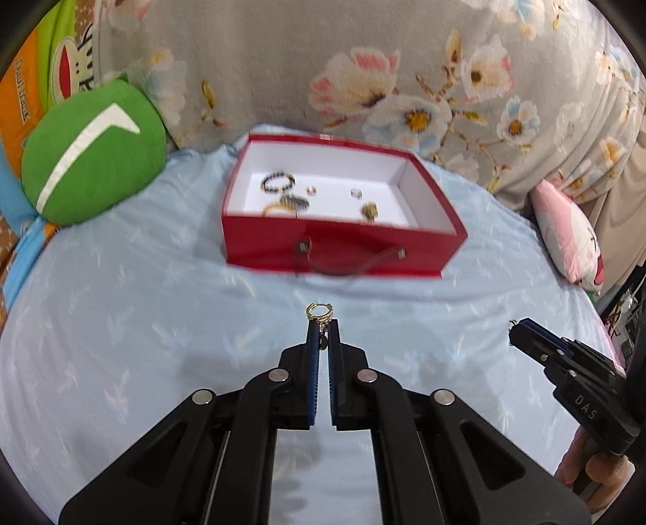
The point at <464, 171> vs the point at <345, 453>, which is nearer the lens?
The point at <345, 453>.
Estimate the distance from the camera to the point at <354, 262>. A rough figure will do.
About 33 cm.
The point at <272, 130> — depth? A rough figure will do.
About 47 cm.
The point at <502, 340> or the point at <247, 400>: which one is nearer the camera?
The point at <247, 400>.
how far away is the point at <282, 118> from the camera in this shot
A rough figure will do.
About 49 cm.
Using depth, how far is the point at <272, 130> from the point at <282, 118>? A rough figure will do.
About 4 cm.
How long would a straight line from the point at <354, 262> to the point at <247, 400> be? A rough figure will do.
About 28 cm.
